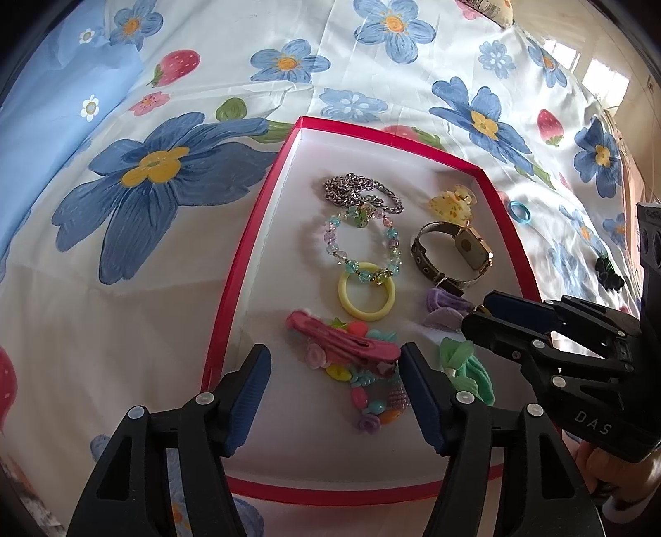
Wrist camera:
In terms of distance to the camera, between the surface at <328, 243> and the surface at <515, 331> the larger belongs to the surface at <328, 243>.
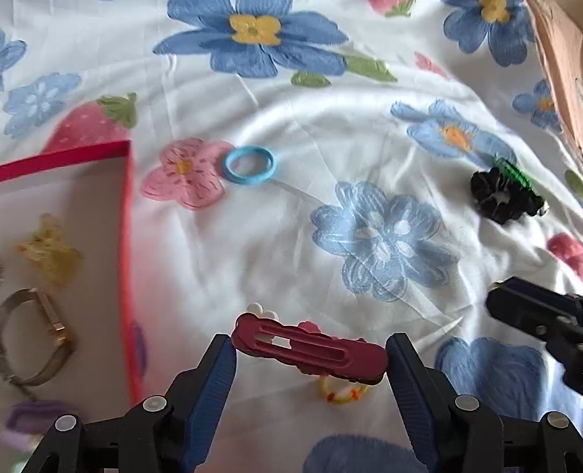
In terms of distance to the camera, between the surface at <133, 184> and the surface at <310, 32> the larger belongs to the surface at <310, 32>.
